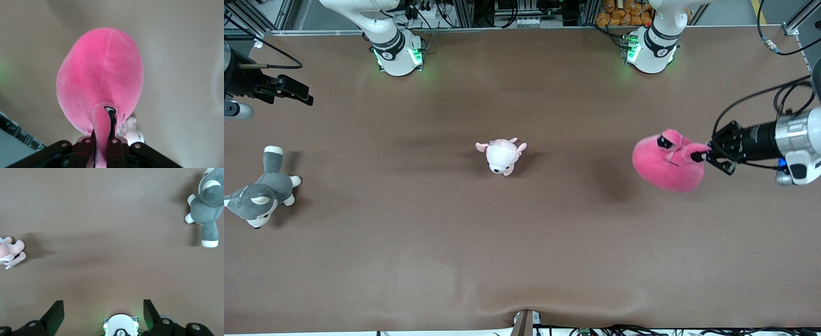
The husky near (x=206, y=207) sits 0.457 metres from the camera.
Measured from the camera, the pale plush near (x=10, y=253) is 0.509 metres away.
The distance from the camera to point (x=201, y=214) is 0.482 metres.
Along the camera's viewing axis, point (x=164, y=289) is 0.657 metres out.
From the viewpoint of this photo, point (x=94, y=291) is 0.671 metres away.
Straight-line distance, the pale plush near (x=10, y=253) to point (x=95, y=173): 0.446 metres.
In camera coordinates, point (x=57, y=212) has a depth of 0.564 metres.
